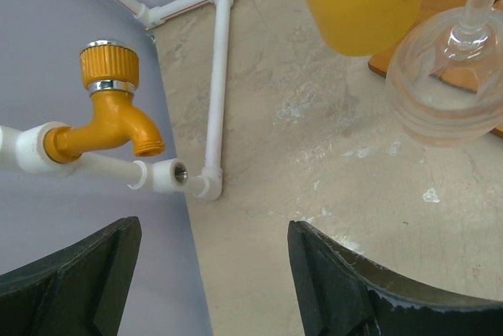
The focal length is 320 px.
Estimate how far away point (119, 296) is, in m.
0.117
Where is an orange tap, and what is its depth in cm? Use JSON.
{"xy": [120, 125], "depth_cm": 20.2}
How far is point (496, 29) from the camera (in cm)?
14.5
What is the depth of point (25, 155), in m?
0.229
